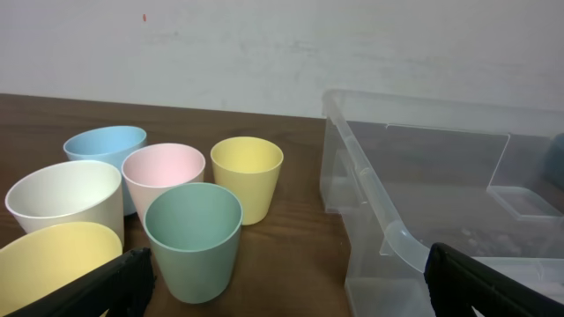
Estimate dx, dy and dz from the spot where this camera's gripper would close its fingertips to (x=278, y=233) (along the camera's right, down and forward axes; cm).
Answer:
(-0.6, 5.3, 23.7)

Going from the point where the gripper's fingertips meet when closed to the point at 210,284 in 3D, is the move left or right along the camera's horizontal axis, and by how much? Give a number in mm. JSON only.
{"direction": "left", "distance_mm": 59}

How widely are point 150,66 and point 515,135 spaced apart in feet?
2.084

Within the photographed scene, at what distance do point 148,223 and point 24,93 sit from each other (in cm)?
60.4

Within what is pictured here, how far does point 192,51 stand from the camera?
551 millimetres

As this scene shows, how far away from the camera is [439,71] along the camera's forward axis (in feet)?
1.895

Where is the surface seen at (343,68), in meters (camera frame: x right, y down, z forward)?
(0.119, -0.182, 0.572)

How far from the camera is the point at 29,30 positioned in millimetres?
528

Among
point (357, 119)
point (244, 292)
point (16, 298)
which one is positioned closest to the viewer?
point (16, 298)

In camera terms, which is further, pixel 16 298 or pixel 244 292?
pixel 244 292

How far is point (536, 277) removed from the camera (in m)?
0.153

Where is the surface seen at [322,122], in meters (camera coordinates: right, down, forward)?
(0.085, -0.079, 0.622)

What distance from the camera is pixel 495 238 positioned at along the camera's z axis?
1.154 feet

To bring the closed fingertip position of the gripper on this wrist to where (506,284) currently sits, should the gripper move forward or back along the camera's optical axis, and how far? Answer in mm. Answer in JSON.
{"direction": "back", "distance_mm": 30}

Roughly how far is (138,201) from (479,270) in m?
0.268

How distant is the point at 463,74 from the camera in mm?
581

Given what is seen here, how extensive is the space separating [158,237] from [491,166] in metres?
0.467

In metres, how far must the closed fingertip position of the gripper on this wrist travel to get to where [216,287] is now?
0.175

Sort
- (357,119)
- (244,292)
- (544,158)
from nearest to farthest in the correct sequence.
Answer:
(244,292)
(357,119)
(544,158)

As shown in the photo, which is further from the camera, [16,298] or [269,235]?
[269,235]

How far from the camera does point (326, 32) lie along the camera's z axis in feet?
1.758

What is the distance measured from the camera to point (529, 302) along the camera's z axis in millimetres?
58

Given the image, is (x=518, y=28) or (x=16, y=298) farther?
(x=518, y=28)

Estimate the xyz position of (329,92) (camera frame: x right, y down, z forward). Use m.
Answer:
(0.055, -0.080, 0.346)

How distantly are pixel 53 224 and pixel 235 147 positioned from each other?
0.604 feet

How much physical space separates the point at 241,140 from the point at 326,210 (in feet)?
0.468

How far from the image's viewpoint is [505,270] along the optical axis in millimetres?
149
